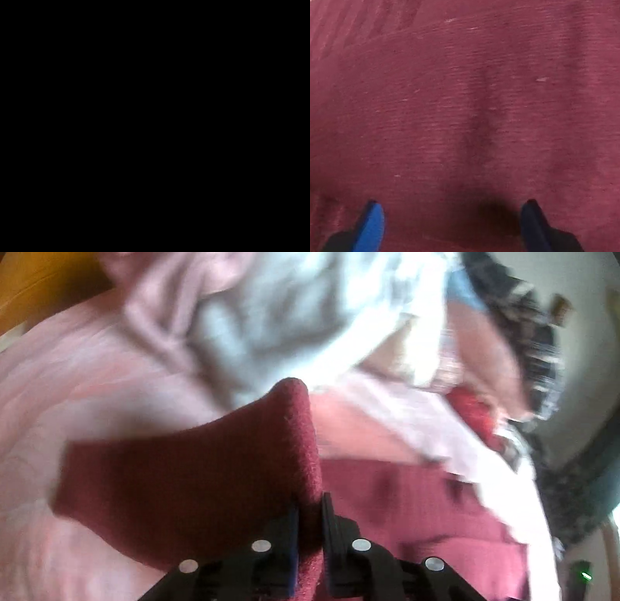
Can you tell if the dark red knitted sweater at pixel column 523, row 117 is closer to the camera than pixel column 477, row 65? yes
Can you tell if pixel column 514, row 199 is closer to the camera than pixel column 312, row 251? yes
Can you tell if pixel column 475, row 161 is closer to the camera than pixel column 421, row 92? yes
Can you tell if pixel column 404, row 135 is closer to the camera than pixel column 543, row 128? no
